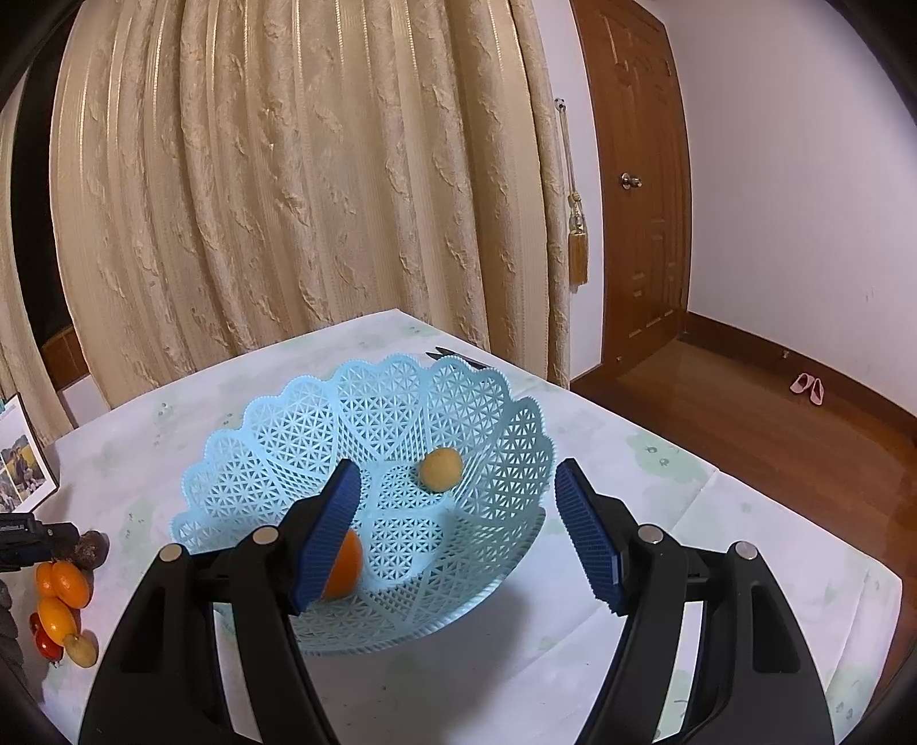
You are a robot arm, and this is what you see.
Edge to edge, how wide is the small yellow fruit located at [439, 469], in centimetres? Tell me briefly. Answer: About 3.0 cm, judging by the image.
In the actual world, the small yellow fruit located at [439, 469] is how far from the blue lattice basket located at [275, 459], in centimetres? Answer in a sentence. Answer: That's roughly 12.1 cm.
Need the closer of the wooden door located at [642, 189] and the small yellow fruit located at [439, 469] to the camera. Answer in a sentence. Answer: Pretty sure it's the small yellow fruit.
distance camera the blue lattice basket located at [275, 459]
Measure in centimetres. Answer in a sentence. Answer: It's about 22.5 cm away.
